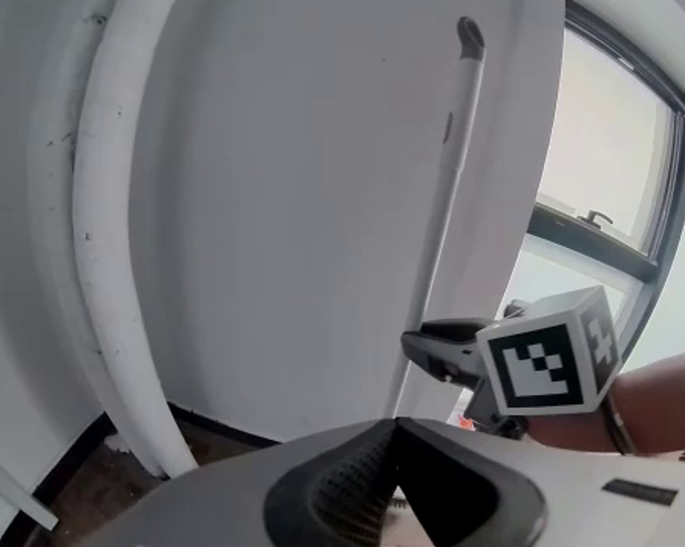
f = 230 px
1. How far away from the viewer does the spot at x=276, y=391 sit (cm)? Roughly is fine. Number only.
56
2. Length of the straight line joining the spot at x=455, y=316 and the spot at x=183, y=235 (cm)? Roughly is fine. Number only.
61
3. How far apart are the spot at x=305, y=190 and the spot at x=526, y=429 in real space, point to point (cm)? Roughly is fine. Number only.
45
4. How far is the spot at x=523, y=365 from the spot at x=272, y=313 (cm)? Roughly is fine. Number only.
47
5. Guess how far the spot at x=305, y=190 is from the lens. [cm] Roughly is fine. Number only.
42
